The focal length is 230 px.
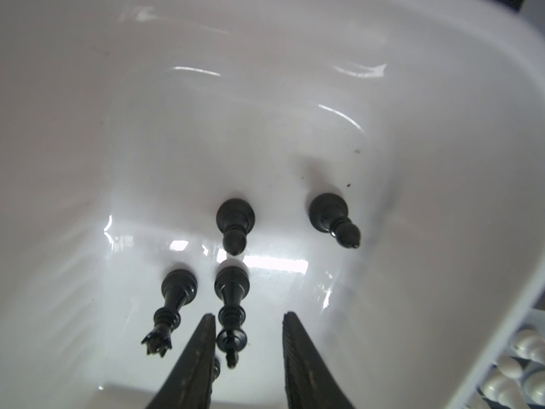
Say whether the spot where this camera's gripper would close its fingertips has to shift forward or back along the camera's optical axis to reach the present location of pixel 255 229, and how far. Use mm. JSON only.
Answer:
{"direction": "forward", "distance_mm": 30}

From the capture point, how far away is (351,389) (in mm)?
125

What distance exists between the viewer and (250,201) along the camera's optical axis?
0.12 meters

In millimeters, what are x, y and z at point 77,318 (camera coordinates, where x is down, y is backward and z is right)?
(59, -119, -108)

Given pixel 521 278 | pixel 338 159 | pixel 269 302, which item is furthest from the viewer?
pixel 269 302

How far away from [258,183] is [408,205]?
0.07 meters

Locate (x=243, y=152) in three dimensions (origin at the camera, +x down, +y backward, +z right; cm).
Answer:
(-2.4, -11.1, -1.5)

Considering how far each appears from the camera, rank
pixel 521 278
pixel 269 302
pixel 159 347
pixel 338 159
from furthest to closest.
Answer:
pixel 269 302 → pixel 338 159 → pixel 159 347 → pixel 521 278

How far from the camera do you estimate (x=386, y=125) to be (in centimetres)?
11.4

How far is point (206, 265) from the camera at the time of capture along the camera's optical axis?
129 mm

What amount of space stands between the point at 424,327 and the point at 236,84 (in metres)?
0.12

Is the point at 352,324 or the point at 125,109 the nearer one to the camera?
the point at 125,109

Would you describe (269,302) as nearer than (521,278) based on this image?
No

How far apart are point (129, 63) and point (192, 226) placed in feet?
0.25

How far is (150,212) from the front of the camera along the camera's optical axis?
0.379 feet

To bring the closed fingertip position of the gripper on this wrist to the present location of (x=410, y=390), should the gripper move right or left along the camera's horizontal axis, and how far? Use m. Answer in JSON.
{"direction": "right", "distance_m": 0.062}

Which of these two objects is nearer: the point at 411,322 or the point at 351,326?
the point at 411,322

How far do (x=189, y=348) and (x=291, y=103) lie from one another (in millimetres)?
100

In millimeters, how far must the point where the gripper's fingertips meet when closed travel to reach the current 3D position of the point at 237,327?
13

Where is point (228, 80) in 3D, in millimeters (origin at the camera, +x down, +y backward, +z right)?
(-52, -100, -20)

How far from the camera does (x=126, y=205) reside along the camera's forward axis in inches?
4.43

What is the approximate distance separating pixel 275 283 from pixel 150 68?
12.0 centimetres

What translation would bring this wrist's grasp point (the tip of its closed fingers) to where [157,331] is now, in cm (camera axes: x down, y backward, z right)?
(0.4, -0.2, -4.0)

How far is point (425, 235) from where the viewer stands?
0.324 ft

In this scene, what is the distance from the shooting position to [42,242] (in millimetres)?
84

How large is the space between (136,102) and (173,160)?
2.8cm

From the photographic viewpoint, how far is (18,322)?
8.2 cm
